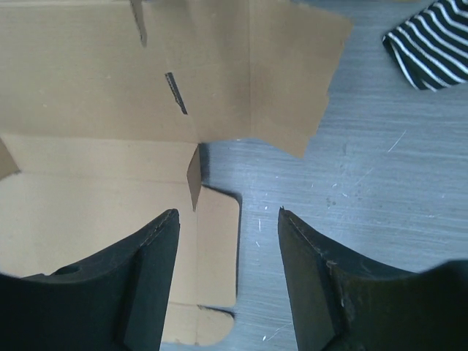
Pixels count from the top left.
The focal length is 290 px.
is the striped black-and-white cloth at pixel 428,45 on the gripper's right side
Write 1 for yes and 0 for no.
1
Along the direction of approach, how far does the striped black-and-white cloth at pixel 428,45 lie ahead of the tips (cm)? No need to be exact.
It's 20 cm.
